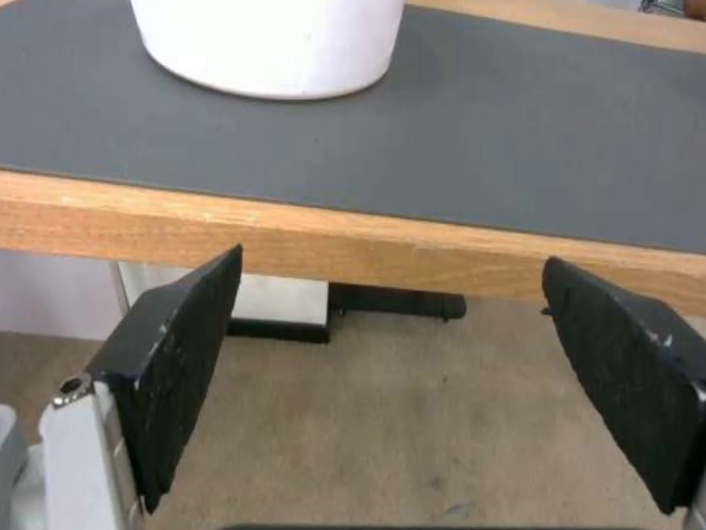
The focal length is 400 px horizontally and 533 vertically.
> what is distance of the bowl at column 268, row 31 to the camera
Looks like 8.6 inches.
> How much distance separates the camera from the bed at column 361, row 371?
I can't see the bed here.
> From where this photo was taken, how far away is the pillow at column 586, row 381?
No pillow in view, so I can't say.
